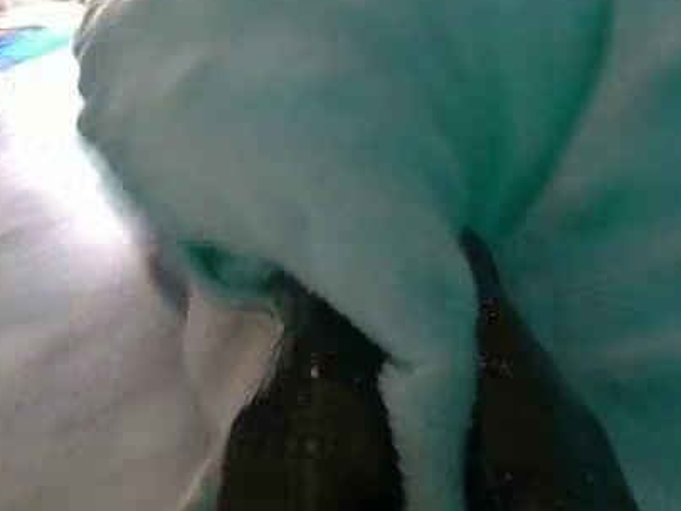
Of the spot at pixel <552, 21> and the spot at pixel <422, 189>, which one is farther from the camera? The spot at pixel <552, 21>.
Is the spot at pixel <404, 246> or is the spot at pixel <643, 204> the farther one from the camera? The spot at pixel <643, 204>.
Please tell me the depth of the spot at pixel <572, 185> as seen from the camera. Report lengths in metres. 0.107 m.
Would you say the spot at pixel <103, 476> sits under 2 m away from the camera? Yes or no? Yes.
